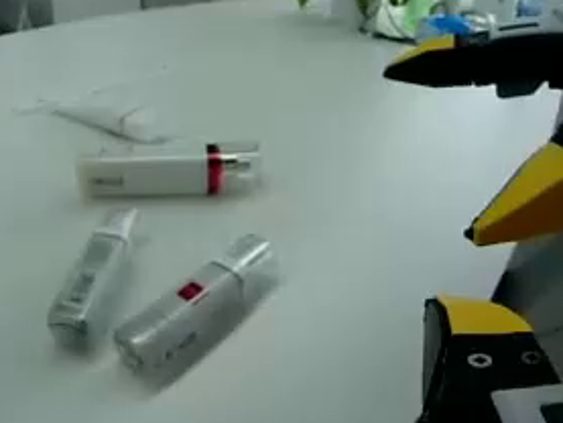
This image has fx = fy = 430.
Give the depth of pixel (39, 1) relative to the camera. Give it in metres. Approximately 2.295 m.
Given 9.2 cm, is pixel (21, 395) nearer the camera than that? no
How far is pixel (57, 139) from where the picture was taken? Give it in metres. 0.446 m or so.
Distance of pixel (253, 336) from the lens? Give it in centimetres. Pixel (253, 336) sits about 26.3 cm away.
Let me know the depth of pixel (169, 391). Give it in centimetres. Around 22.2 cm.
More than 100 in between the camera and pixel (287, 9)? no
